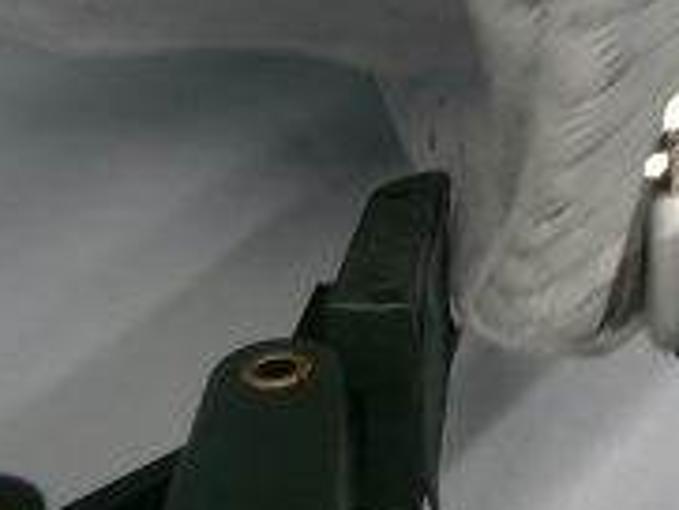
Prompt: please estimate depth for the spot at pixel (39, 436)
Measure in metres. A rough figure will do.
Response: It's 0.13 m away.

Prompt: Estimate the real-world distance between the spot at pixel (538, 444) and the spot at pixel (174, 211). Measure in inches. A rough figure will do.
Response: approx 3 in

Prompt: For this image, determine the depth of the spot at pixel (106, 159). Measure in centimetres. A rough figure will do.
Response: Maybe 14 cm.

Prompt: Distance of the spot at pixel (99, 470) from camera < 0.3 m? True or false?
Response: true

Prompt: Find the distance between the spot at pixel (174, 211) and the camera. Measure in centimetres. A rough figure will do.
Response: Close to 14 cm.

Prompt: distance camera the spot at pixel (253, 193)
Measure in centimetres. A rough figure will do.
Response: 14 cm or so.

